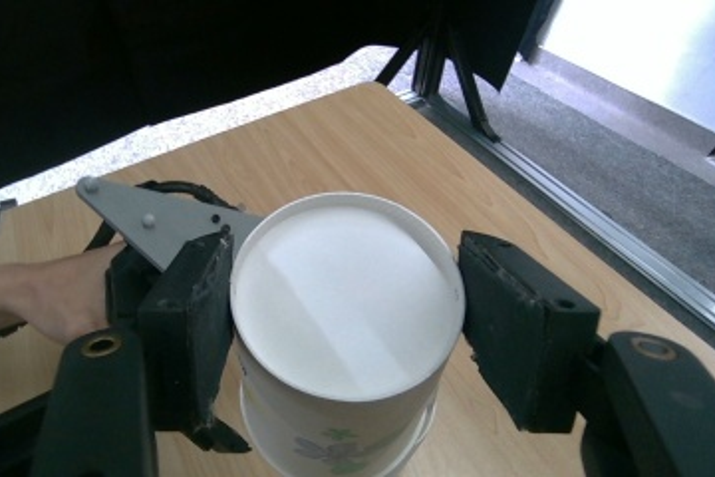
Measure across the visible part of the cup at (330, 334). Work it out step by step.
Actual size ≈ 4.4 cm
Endpoints: (239, 334), (459, 334)
Size in the image = 459 − 239 = 220 px
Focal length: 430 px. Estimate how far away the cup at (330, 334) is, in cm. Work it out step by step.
Depth = focal length × actual size / size in the image = 430 × 4.4 / 220 = 8.6 cm
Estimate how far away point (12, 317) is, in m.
0.279
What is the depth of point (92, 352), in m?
0.064
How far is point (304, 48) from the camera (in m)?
1.464
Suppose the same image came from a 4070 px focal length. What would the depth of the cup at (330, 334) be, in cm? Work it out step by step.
Depth = focal length × actual size / size in the image = 4070 × 4.4 / 220 = 81.4 cm
